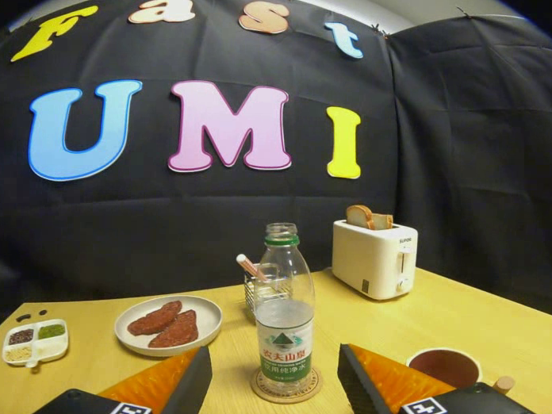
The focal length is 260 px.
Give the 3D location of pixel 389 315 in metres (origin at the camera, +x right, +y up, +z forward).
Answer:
(0.217, -0.227, 0.417)

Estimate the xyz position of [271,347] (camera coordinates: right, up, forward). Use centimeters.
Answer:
(-0.4, -15.3, 21.4)

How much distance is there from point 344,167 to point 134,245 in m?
0.696

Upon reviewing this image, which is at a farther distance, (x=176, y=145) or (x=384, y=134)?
(x=384, y=134)

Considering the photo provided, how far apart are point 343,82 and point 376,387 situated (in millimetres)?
1039

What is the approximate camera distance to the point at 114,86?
0.499 meters

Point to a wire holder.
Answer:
[262,290]

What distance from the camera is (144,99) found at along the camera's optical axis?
0.543 meters

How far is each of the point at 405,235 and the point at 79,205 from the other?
0.723m

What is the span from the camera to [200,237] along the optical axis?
622 mm

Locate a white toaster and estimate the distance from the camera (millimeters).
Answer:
(373,258), 494 millimeters

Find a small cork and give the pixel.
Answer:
[504, 383]

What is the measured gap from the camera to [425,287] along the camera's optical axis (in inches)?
21.80

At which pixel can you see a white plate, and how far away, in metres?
(169, 322), 0.386 metres

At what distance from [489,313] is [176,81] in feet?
3.207

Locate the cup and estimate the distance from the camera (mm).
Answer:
(445, 366), 167 mm

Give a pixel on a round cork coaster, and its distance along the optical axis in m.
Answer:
(296,397), 0.213 m

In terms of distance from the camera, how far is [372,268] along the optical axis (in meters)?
0.497

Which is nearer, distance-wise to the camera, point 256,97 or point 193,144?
point 193,144

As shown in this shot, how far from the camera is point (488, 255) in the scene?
2.379ft

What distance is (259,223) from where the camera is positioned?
27.65 inches

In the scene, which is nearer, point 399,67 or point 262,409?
point 262,409

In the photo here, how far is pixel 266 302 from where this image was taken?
0.705 feet
